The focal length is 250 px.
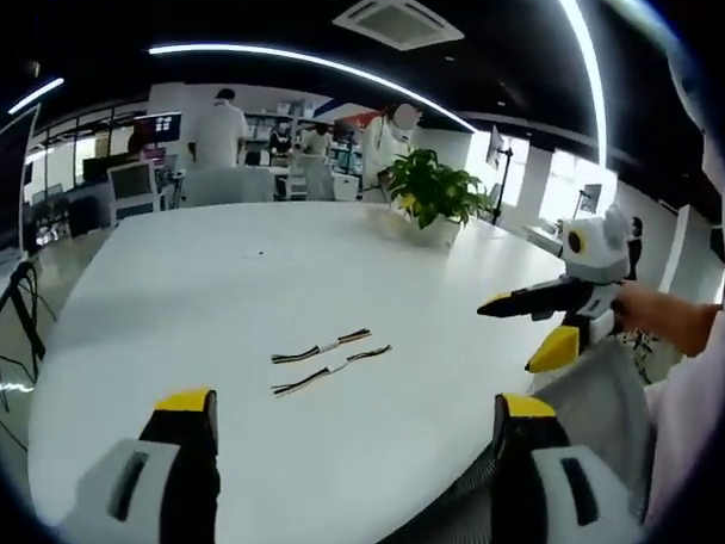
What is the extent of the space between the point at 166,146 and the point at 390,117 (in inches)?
111.28

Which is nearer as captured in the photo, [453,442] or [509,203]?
[453,442]

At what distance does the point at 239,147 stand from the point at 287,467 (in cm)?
272.2

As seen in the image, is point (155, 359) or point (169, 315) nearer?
point (155, 359)

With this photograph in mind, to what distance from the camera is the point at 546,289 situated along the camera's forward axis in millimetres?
213

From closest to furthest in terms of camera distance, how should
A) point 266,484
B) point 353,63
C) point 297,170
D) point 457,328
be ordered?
point 266,484 < point 457,328 < point 297,170 < point 353,63

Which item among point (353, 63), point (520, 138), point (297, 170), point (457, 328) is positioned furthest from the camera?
point (520, 138)

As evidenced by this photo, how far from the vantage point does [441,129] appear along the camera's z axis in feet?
16.40

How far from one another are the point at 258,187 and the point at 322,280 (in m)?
0.95

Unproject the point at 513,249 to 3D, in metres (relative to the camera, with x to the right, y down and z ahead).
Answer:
(0.783, -0.118, 1.136)

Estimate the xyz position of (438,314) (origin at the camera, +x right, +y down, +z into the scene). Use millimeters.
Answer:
(148, 82, 471)

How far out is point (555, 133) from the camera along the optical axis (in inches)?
124.76

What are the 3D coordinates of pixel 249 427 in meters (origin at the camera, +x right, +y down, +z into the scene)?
(-0.117, 0.160, 0.205)

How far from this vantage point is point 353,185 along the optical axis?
3.19 meters

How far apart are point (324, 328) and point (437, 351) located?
0.592ft

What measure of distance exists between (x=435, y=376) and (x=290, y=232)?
62.6 centimetres

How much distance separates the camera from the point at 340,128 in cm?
387.5

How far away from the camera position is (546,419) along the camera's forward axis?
0.209 feet

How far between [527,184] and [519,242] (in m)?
3.65

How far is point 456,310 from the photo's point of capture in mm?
493

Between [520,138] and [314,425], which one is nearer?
[314,425]

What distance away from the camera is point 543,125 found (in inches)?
129.73

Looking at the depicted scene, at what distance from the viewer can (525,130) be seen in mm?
3712
